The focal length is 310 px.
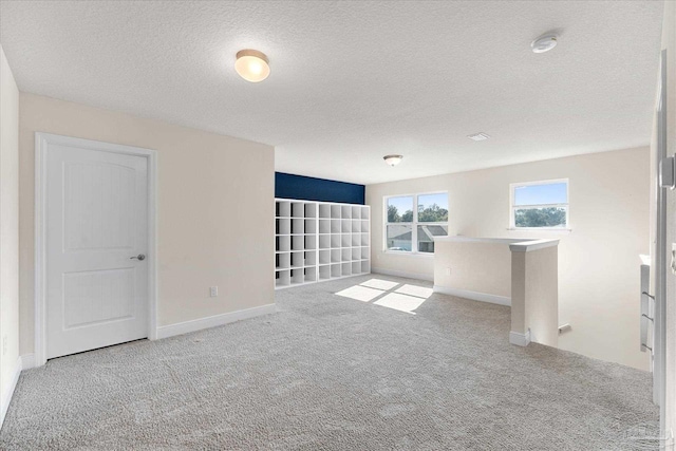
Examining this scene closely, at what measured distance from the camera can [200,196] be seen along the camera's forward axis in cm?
356

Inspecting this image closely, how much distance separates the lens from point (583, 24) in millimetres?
1723

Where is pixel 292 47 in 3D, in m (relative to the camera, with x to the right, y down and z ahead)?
(-0.29, -1.13, 1.94)

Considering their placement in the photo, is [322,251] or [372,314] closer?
[372,314]

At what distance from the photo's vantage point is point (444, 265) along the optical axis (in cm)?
553

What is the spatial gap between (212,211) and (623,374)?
4.17 m

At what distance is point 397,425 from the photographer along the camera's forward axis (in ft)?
6.04

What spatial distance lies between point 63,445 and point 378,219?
6813 millimetres

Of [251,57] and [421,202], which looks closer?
[251,57]

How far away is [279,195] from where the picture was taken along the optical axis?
20.8ft

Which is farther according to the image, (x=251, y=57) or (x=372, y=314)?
(x=372, y=314)

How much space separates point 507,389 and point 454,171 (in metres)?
4.70

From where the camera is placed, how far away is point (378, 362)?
106 inches

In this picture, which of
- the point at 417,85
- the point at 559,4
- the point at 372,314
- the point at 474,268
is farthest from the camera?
the point at 474,268

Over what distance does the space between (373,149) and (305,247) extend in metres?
2.94

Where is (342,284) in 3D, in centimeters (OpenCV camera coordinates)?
(10, 121, 628)

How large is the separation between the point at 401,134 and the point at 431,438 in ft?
10.2

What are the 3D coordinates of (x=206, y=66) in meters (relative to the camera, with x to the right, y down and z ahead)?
(-0.93, -1.13, 2.17)

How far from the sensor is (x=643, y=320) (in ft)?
7.30

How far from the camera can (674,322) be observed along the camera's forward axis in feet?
3.69

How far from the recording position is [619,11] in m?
1.61

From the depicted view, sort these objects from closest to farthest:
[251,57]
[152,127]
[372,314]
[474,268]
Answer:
[251,57] → [152,127] → [372,314] → [474,268]

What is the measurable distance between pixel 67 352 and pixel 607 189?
22.4 feet
